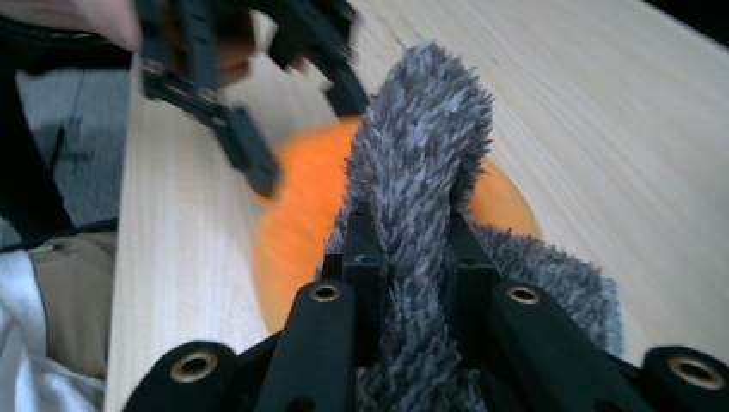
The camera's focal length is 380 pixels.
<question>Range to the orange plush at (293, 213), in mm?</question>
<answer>126 millimetres</answer>
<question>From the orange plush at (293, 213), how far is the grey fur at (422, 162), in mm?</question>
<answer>56 millimetres</answer>
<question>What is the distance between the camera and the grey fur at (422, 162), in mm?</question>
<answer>85 millimetres</answer>
